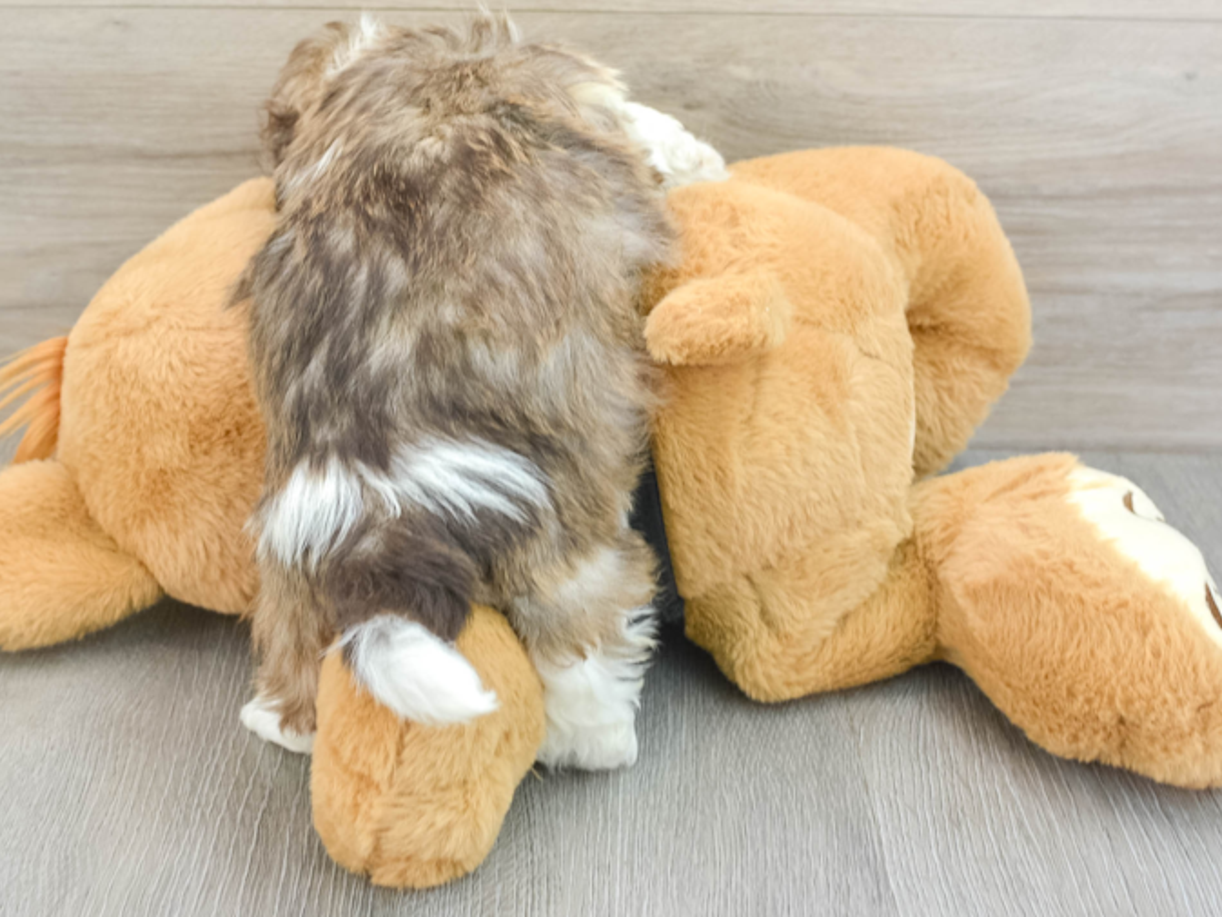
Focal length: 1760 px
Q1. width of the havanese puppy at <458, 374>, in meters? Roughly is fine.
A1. 0.14 m

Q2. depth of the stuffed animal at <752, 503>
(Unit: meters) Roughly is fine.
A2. 0.67 m

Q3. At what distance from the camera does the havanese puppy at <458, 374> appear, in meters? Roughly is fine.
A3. 0.61 m

